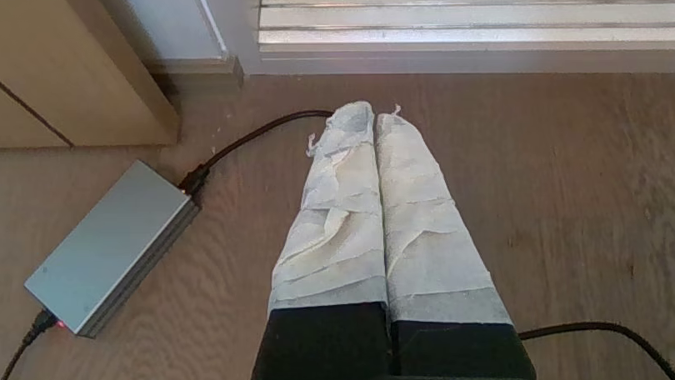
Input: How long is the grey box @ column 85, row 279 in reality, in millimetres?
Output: 205 millimetres
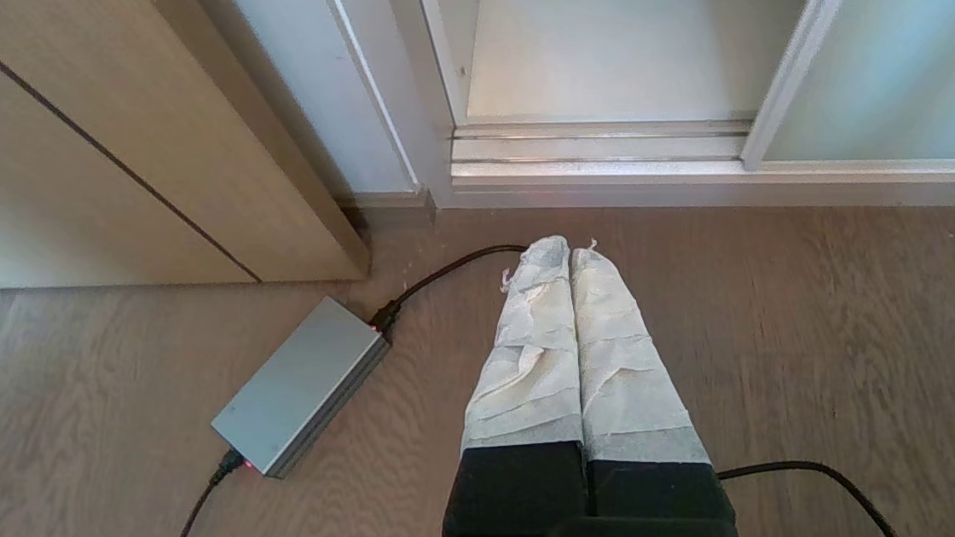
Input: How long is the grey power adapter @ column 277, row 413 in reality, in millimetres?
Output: 206 millimetres
